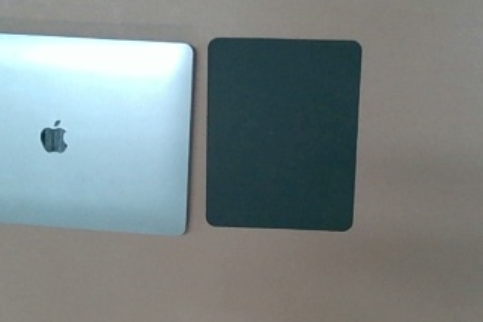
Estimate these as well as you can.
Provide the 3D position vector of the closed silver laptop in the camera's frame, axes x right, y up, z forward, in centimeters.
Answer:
[-21.2, 3.8, 64.4]
